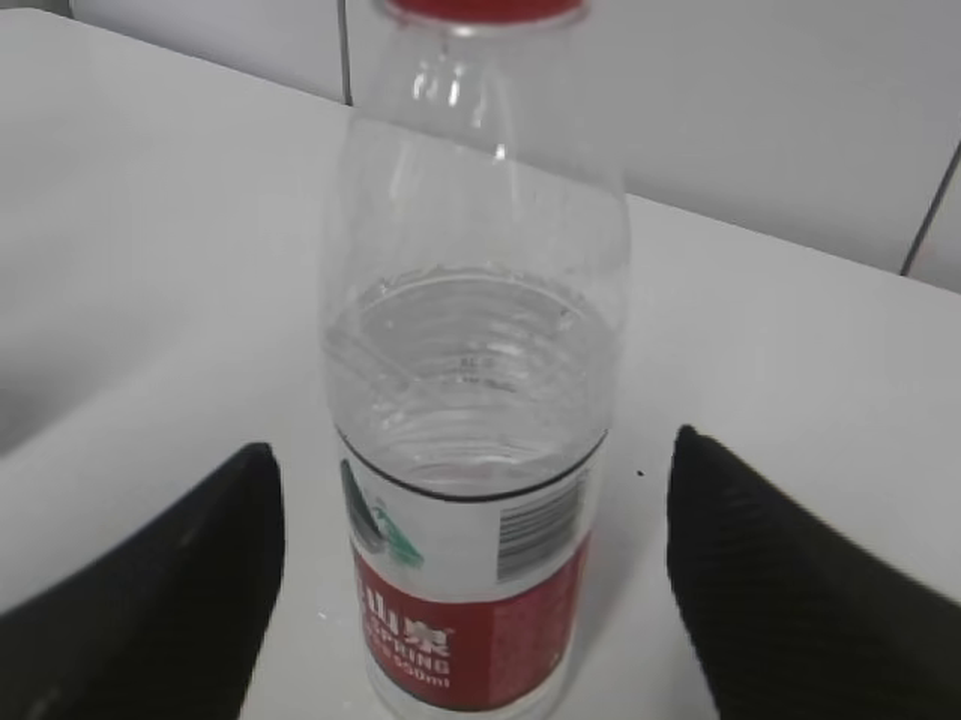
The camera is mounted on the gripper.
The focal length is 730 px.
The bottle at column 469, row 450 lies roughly 14 mm from the fingertips.
